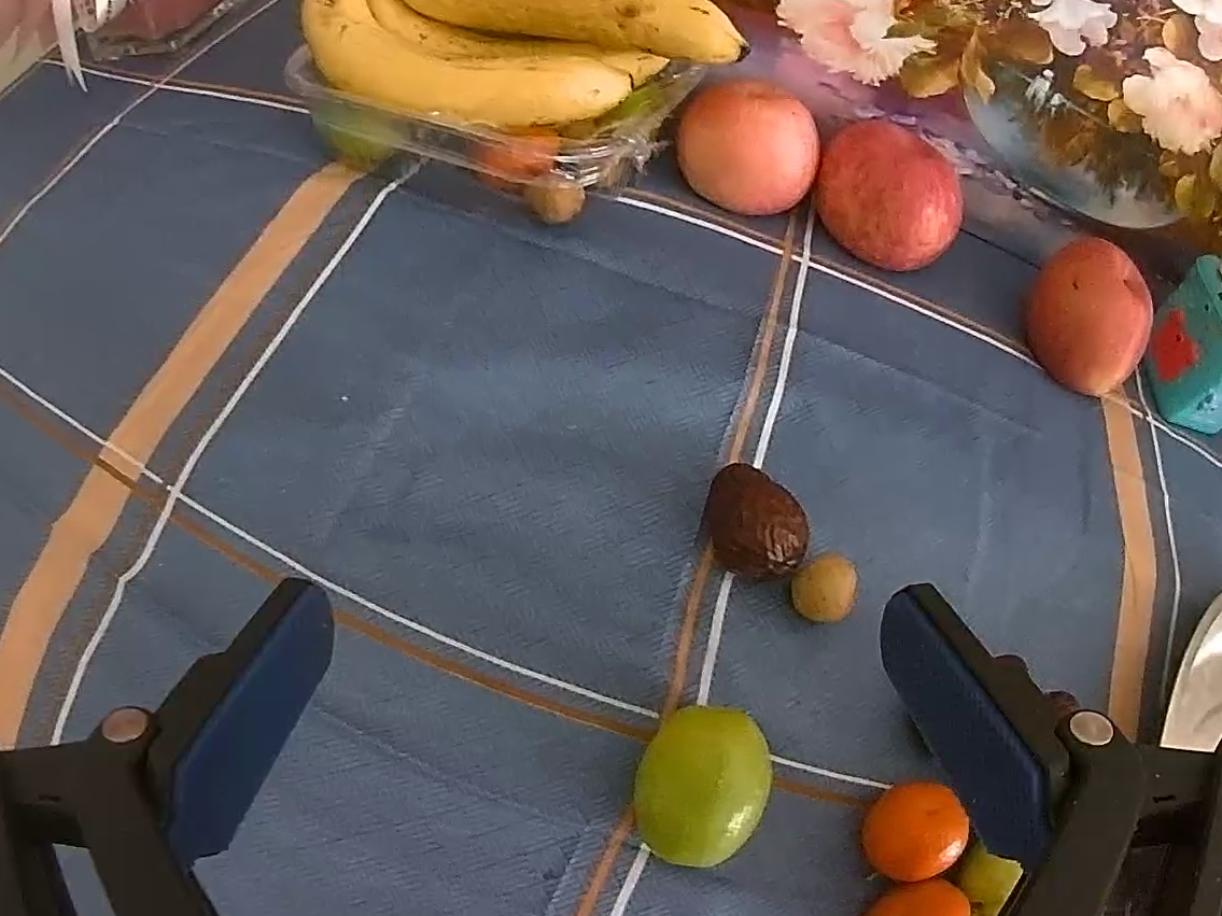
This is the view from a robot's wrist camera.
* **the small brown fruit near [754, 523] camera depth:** 208 mm.
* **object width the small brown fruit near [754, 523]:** 39 mm.
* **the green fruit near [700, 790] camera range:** 155 mm.
